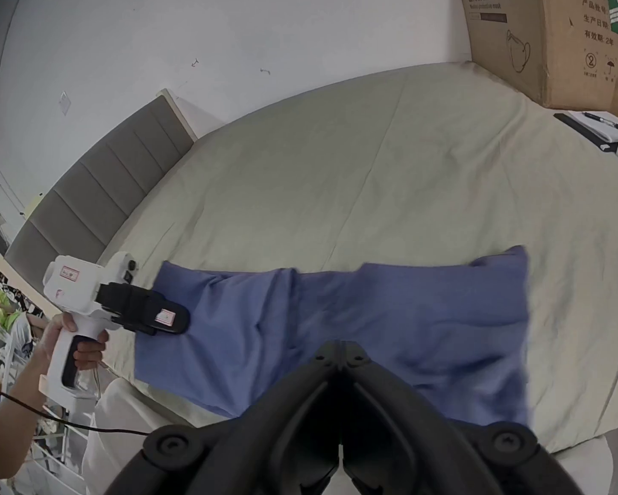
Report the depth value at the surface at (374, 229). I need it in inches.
11.4 inches or so.
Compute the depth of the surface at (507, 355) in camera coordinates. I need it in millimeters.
Roughly 129 millimeters from the viewpoint.
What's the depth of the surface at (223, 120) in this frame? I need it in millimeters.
About 1190 millimeters.
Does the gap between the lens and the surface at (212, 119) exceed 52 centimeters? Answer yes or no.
yes
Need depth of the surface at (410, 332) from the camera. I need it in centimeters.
I'd say 18.1 centimeters.
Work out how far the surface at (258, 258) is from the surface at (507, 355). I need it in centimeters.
Looks like 31.1 centimeters.
